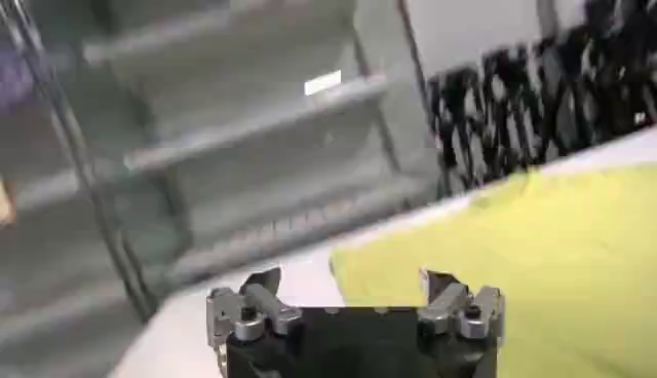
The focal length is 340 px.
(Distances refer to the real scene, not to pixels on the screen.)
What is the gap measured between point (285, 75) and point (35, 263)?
124.7 cm

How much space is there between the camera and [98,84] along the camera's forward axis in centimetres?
107.1

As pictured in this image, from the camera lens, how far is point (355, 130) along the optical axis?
4.759ft

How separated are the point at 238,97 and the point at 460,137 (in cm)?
89.1

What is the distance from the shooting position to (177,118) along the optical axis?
1.364m

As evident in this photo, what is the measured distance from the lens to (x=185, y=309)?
0.568 metres

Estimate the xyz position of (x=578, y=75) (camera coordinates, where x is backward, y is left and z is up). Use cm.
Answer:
(-134.2, -99.5, 47.0)

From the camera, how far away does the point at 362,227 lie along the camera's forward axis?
1.483m

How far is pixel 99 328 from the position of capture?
1350 mm

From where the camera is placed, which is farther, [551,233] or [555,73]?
[555,73]

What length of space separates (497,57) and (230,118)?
3.515ft

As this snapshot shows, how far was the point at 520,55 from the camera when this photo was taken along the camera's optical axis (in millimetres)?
1323

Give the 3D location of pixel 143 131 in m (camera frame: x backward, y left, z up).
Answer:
(-1.324, 0.732, 0.241)

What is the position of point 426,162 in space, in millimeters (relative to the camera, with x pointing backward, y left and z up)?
(-1129, -323, 102)

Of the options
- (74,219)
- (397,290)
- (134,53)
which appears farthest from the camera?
(74,219)

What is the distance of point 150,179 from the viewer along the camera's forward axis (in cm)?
124.3

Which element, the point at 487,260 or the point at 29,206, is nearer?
the point at 487,260

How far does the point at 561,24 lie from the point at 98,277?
2.495 metres

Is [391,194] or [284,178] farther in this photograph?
[284,178]

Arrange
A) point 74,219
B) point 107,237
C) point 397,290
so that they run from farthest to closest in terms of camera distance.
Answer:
point 74,219 > point 107,237 > point 397,290

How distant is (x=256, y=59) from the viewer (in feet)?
4.543

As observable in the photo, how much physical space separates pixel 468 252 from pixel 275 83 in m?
1.170

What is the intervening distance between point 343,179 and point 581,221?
107.4 cm
